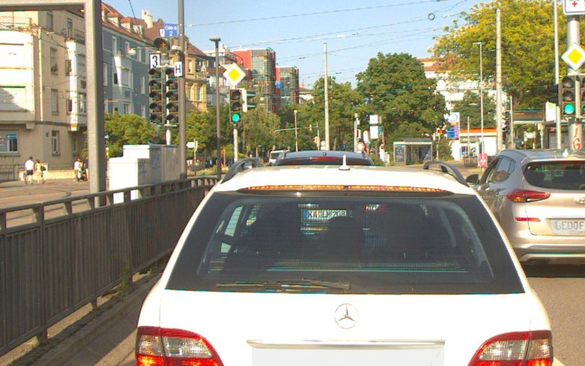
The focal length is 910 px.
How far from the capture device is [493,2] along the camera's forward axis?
71.5 meters

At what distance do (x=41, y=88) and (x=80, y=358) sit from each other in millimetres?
73606

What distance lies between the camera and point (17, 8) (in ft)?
27.9

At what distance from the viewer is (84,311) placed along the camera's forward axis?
25.3 ft

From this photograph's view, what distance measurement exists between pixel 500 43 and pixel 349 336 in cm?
6499

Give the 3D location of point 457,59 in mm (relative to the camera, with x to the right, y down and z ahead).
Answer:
(12621, -9008, 69186)

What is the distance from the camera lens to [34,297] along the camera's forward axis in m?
6.32

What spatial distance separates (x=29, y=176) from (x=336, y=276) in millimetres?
64980

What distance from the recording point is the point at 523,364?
3441 millimetres

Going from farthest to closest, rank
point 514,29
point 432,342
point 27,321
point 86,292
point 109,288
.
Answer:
point 514,29 → point 109,288 → point 86,292 → point 27,321 → point 432,342

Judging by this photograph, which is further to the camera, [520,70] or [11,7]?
[520,70]

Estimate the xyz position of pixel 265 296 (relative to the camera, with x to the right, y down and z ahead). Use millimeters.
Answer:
(-98, 388, 3306)

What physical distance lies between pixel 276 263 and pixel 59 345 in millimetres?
3098

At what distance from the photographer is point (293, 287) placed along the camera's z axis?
332 centimetres

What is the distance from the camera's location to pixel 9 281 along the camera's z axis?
227 inches

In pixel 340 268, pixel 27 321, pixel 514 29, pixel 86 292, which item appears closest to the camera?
pixel 340 268

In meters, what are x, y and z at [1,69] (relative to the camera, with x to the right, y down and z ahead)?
(-23.28, -8.72, 74.66)

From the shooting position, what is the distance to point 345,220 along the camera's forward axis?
3.47 meters

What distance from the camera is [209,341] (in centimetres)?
336

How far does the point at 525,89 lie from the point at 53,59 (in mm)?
40251

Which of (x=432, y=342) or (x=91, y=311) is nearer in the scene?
(x=432, y=342)

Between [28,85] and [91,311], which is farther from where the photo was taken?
[28,85]

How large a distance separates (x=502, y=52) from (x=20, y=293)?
64928 millimetres
